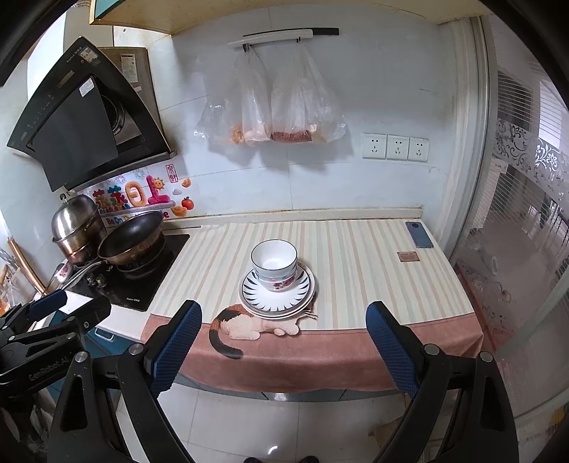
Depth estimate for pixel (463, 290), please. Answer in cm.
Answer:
53
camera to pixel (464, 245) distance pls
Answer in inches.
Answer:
26
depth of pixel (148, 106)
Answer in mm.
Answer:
595
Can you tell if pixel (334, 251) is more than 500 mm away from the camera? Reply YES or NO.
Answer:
YES.
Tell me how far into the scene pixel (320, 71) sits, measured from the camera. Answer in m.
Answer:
0.56
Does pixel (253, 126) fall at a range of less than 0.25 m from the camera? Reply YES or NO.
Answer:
NO.
